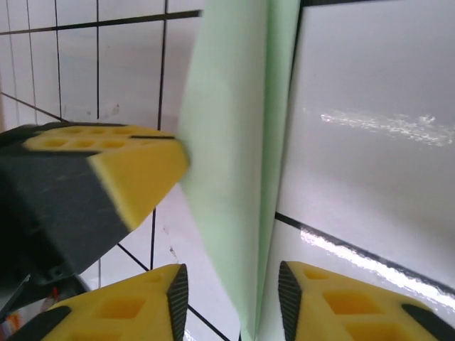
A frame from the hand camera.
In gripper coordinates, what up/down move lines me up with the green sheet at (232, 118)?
Up 1.5 in
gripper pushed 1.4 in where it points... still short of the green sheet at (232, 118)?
Yes
